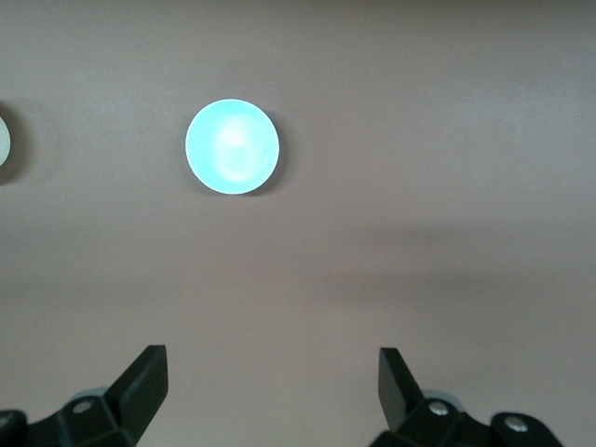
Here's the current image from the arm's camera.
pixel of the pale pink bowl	No pale pink bowl in this image
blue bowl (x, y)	(231, 145)
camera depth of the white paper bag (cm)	Not found
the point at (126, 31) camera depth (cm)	47.7
